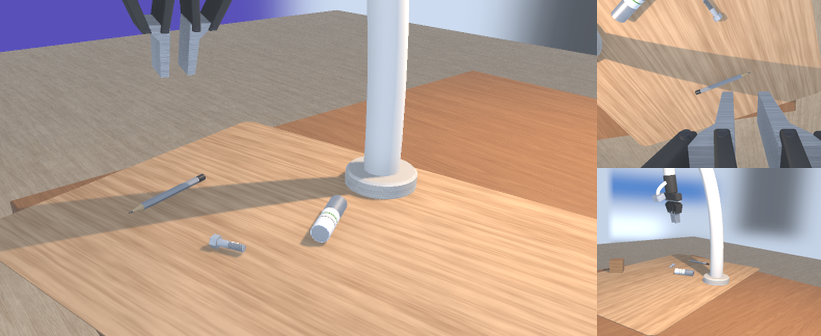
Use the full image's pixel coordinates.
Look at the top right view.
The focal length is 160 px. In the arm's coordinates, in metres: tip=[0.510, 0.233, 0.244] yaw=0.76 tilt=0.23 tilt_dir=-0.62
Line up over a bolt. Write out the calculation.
Bolt: at (712, 10)
Going straight down, the gripper lands at: (731, 28)
Gap right in the picture ≈ -0.028 m
Gap up in the picture ≈ 0.030 m
Picture right, in the arm's axes = (cos(yaw), sin(yaw)) = (cos(0.76), sin(0.76)) = (0.725, 0.689)
Picture up, in the arm's axes = (-sin(yaw), cos(yaw)) = (-0.689, 0.725)
Move = gap right × picture right + gap up × picture up = -0.028 × (0.725, 0.689) + 0.030 × (-0.689, 0.725) = (-0.041, 0.002) m
New position = tip + move = (0.510, 0.233) + (-0.041, 0.002) = (0.469, 0.235) m
Length of the move = √((-0.041)² + 0.002²) = 0.041 m
Lined up already (within 0.02 m)? 0.041 ≥ 0.02, so no
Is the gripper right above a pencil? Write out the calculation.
Pencil: at (721, 83)
Going straight down, the gripper lands at: (731, 28)
Gap right in the picture ≈ -0.021 m
Gap up in the picture ≈ -0.106 m
Picture right, in the arm's axes = (cos(yaw), sin(yaw)) = (cos(0.76), sin(0.76)) = (0.725, 0.689)
Picture up, in the arm's axes = (-sin(yaw), cos(yaw)) = (-0.689, 0.725)
Move = gap right × picture right + gap up × picture up = -0.021 × (0.725, 0.689) + (-0.106) × (-0.689, 0.725) = (0.058, -0.091) m
New position = tip + move = (0.510, 0.233) + (0.058, -0.091) = (0.568, 0.142) m
Length of the move = √(0.058² + (-0.091)²) = 0.108 m
Lined up (within 0.02 m)? 0.108 ≥ 0.02, so no
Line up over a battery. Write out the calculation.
Battery: at (632, 0)
Going straight down, the gripper lands at: (731, 28)
Gap right in the picture ≈ -0.138 m
Gap up in the picture ≈ 0.050 m
Picture right, in the arm's axes = (cos(yaw), sin(yaw)) = (cos(0.76), sin(0.76)) = (0.725, 0.689)
Picture up, in the arm's axes = (-sin(yaw), cos(yaw)) = (-0.689, 0.725)
Move = gap right × picture right + gap up × picture up = -0.138 × (0.725, 0.689) + 0.050 × (-0.689, 0.725) = (-0.135, -0.059) m
New position = tip + move = (0.510, 0.233) + (-0.135, -0.059) = (0.375, 0.174) m
Length of the move = √((-0.135)² + (-0.059)²) = 0.147 m
Lined up already (within 0.02 m)? 0.147 ≥ 0.02, so no
